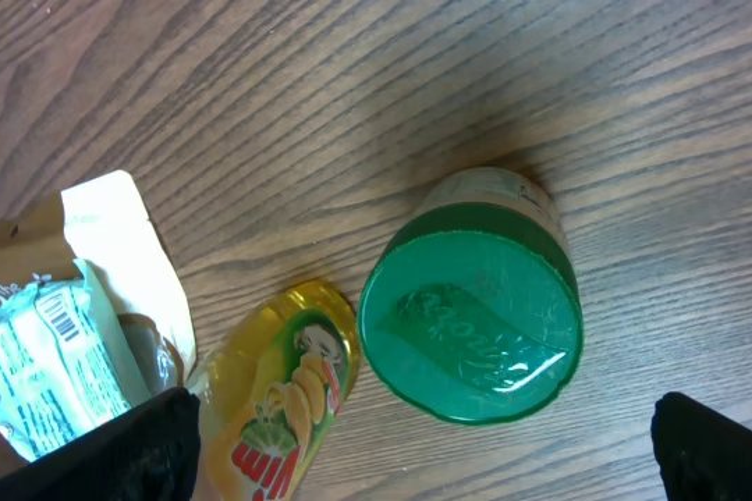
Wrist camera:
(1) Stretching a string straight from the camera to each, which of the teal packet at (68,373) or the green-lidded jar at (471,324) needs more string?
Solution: the teal packet
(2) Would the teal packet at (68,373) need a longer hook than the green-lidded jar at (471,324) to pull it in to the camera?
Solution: yes
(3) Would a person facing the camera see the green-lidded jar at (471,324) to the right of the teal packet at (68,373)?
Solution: no
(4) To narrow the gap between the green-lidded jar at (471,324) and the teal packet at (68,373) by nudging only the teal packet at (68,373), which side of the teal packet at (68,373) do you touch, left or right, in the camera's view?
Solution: left
